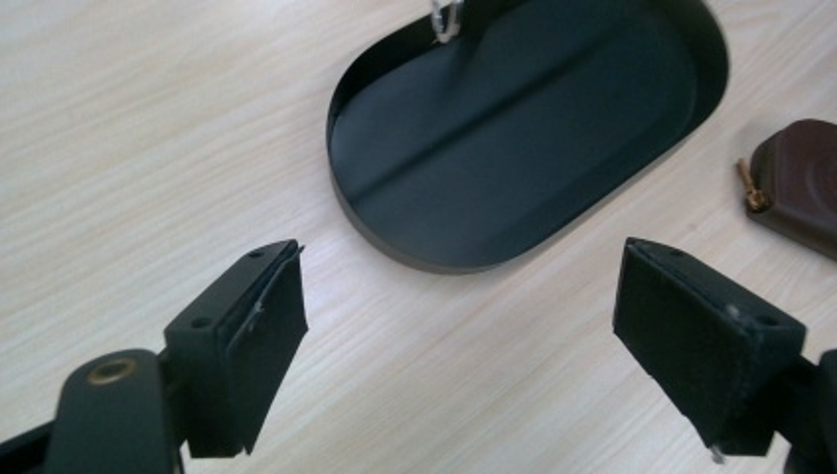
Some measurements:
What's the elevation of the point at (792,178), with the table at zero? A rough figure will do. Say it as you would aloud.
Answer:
Twenty-six millimetres
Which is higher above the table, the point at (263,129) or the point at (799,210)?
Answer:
The point at (799,210)
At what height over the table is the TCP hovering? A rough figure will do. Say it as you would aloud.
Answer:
One hundred thirty-eight millimetres
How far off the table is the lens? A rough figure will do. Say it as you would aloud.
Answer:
Two hundred forty-seven millimetres
